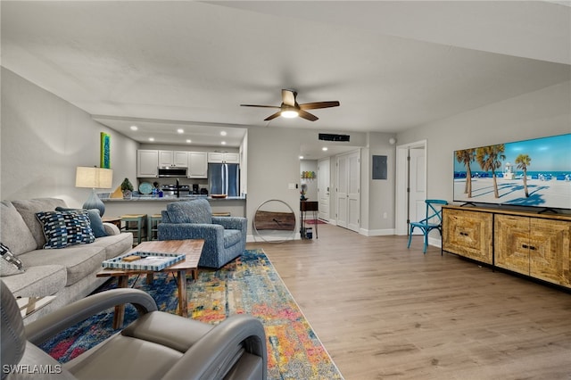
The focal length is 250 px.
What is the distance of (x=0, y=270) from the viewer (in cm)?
178

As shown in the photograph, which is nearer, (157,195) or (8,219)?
(8,219)

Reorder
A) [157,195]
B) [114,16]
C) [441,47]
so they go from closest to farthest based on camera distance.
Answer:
[114,16]
[441,47]
[157,195]

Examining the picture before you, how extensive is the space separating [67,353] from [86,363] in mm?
1078

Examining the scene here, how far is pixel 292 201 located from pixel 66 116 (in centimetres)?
405

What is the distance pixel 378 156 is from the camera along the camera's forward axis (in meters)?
5.91

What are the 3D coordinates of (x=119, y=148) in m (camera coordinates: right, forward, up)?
(-3.75, 5.74, 0.94)

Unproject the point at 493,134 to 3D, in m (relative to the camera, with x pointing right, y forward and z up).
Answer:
(3.12, 3.81, 0.84)

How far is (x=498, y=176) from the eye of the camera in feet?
11.8

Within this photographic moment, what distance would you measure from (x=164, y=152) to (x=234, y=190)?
2105mm

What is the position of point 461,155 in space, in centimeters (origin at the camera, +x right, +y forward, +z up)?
(287, 414, 56)

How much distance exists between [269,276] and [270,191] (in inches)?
96.6

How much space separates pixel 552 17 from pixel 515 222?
246 centimetres

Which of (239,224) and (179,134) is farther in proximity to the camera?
(179,134)

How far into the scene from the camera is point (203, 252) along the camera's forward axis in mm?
3314

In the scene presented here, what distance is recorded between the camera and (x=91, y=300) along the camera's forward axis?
3.56ft

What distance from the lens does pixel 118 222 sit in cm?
429

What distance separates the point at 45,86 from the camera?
3285mm

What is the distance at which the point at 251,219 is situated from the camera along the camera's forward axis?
5289 mm

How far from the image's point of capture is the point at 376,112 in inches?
171

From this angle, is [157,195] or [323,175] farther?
[323,175]

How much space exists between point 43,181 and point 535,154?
631cm

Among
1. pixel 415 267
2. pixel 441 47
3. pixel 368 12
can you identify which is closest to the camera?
pixel 368 12
